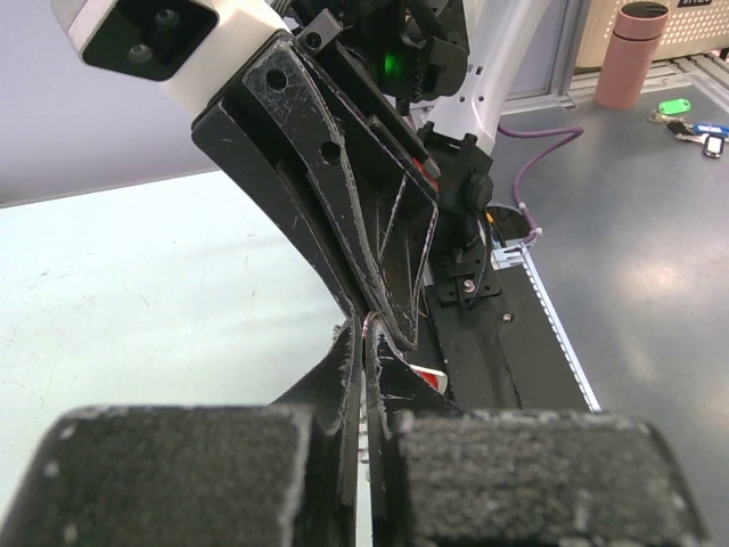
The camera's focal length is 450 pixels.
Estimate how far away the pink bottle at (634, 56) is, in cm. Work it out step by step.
Physical size ≈ 6.6 cm
Endpoints: (608, 46), (651, 62)
Size in pixels = √((651 − 608)² + (62 − 46)²) = 46 px
Depth = focal length × physical size / size in pixels = 450 × 6.6 / 46 = 64.6 cm
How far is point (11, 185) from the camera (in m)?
0.79
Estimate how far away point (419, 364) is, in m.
0.46
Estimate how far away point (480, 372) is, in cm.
43.7
